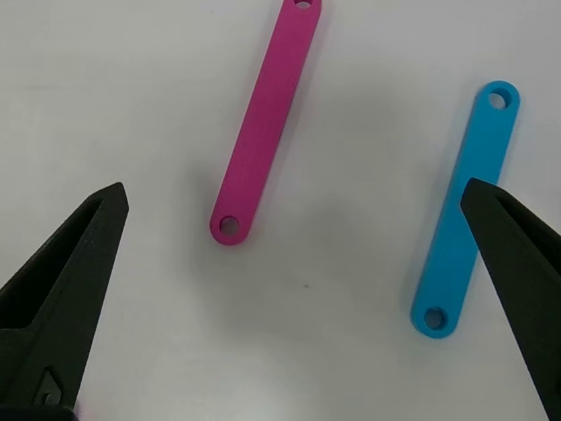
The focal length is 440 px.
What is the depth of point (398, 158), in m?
0.201
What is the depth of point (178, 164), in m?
0.206
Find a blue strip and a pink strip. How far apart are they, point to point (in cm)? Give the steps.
Blue strip: at (441, 293), depth ~ 18.2 cm
Pink strip: at (256, 146), depth ~ 19.8 cm
Gap across the image ~ 10.0 cm
Depth gap = 19.8 - 18.2 = 1.6 cm
Distance = sqrt(gap across the image**2 + depth gap**2) = sqrt(10.0**2 + 1.6**2) = 10.1 cm
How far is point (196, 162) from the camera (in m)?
0.206
